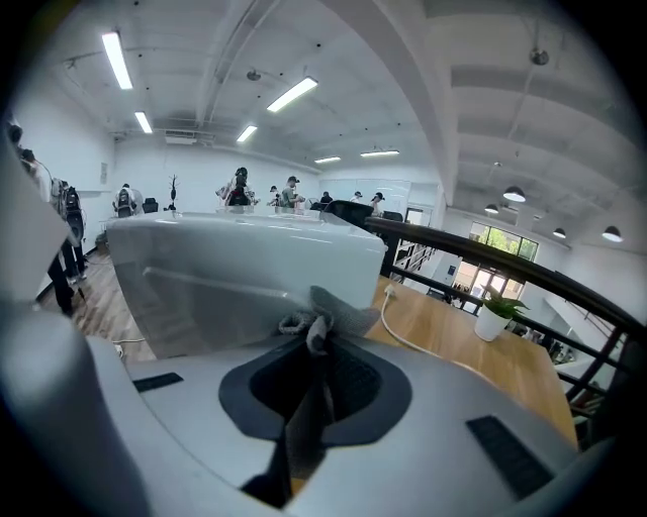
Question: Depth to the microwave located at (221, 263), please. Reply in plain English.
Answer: Looks like 4.3 inches.

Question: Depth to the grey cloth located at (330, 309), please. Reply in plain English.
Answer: Looks like 4.3 inches.

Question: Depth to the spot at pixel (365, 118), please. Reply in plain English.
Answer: Looks like 124.8 inches.

